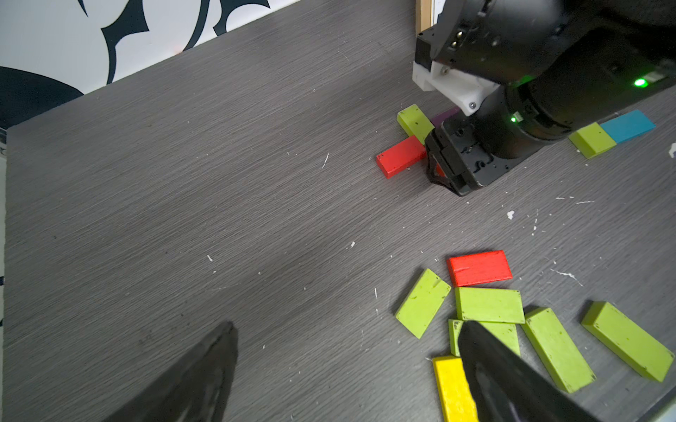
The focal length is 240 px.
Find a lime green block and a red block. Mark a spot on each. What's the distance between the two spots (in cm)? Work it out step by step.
Lime green block: pixel (569, 370), depth ~ 21.4 cm
Red block: pixel (477, 268), depth ~ 25.2 cm
Difference in the image plane ~ 10.0 cm
Depth difference = 25.2 - 21.4 = 3.8 cm
Straight-line distance = sqrt(difference in the image plane**2 + depth difference**2) = sqrt(10.0**2 + 3.8**2) = 10.7 cm
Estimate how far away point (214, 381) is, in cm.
8.3
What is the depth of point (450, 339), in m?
0.238
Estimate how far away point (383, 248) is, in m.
0.279
